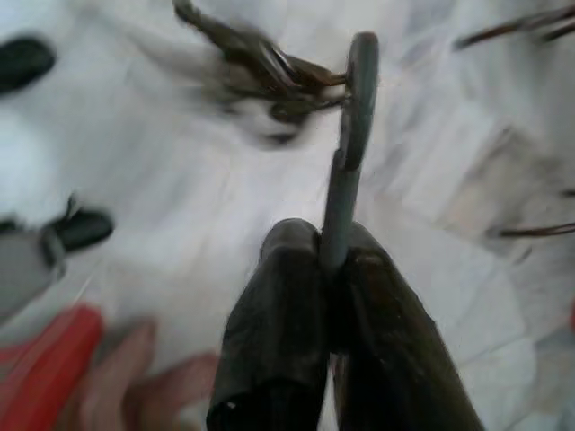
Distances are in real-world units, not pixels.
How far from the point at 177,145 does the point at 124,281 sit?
278 mm

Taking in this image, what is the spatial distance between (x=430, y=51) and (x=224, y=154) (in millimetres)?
560

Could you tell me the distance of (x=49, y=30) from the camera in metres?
0.593

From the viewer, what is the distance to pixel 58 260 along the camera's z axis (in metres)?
0.452

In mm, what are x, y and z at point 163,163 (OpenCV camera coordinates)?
(-238, -89, 673)

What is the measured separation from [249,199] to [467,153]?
0.584 m

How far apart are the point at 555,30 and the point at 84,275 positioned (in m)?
1.264

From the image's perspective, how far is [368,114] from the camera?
2.57 inches

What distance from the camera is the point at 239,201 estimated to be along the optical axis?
2.400ft

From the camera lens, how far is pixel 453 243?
0.937 metres

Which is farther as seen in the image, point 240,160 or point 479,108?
point 479,108

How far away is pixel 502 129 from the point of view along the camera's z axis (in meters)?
0.940

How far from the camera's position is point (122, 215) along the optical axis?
0.673 meters

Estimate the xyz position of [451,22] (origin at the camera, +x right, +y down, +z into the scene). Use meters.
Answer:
(0.391, -0.456, 0.863)

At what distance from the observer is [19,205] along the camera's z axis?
2.024 ft

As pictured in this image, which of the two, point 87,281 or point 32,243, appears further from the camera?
point 87,281

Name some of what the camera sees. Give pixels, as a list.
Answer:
- keys [261,66]

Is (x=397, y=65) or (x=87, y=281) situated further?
(x=397, y=65)
